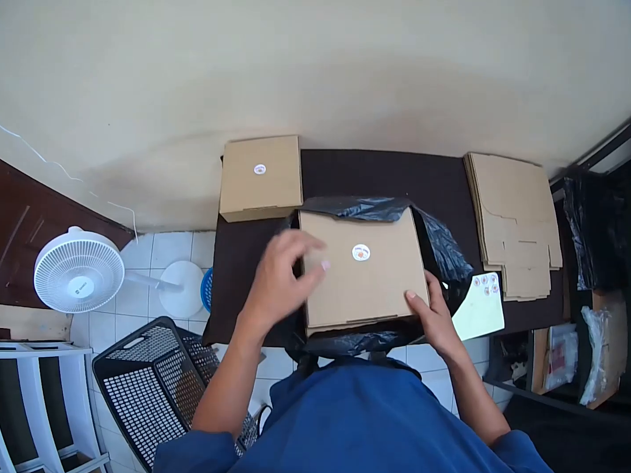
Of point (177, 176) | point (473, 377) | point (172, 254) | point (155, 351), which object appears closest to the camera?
point (473, 377)

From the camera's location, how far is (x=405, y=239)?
0.453 m

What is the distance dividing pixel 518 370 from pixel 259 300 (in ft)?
4.881

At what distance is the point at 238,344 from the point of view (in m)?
0.335

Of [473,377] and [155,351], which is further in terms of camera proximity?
[155,351]

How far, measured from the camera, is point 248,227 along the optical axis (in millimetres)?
666

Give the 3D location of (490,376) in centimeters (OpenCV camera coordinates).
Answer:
(94.3, 72.1, 107.8)

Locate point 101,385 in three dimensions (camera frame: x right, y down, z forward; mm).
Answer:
(-672, 449, 552)

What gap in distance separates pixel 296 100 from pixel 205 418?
764mm

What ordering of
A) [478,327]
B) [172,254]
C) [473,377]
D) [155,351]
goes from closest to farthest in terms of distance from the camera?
[473,377] → [478,327] → [155,351] → [172,254]

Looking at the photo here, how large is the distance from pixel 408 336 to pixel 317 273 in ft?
0.740

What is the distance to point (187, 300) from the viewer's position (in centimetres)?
133.4

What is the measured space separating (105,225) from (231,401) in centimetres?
132.9

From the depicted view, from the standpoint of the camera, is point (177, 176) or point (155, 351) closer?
point (155, 351)

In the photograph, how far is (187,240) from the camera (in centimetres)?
144.1

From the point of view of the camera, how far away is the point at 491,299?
616 mm

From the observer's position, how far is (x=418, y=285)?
1.384 ft

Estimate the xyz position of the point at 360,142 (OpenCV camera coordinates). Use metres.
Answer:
(0.120, -0.252, 0.689)

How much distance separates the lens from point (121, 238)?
4.312ft

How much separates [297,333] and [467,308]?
18.38 inches

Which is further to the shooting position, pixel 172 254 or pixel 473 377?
pixel 172 254

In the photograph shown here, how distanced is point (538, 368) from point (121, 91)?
6.911 ft

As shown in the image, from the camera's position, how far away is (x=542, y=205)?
2.129 feet
